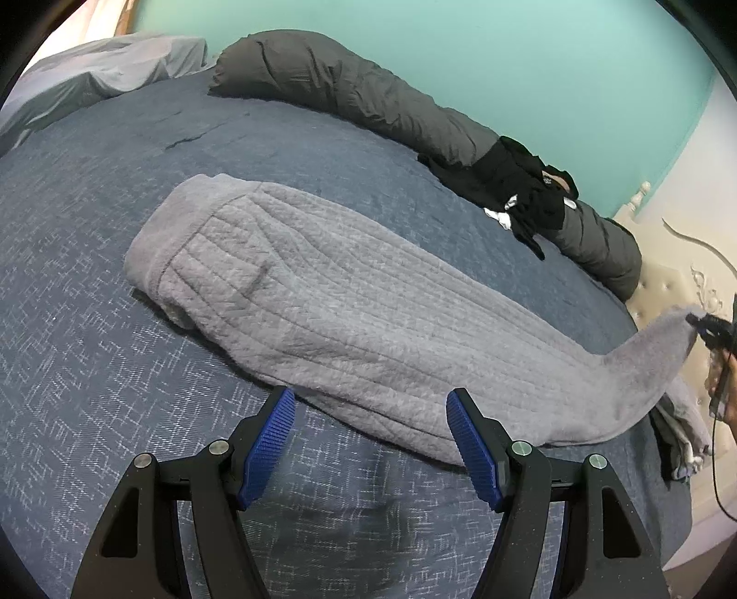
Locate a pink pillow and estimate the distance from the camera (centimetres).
I can't find the pink pillow in this picture.
Distance of the long dark grey bolster near [369, 102] relative to point [315, 363]? A rough figure will do. Answer in a sentence.
It's about 73 cm.
So how far away from us is point [332, 414] in this picture? A rough figure will do. Tell me briefly.
Roughly 19 cm.
is the long grey ribbed garment near [350, 318] closer than 10 cm to the camera
No
